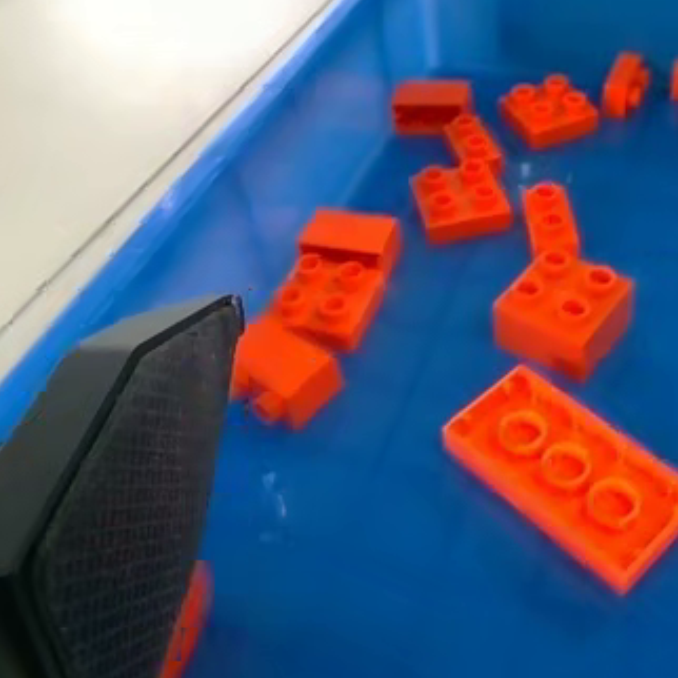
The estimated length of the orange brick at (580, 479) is 0.060 m.
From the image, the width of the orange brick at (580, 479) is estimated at 0.031 m.
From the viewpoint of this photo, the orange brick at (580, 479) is 0.203 m away.
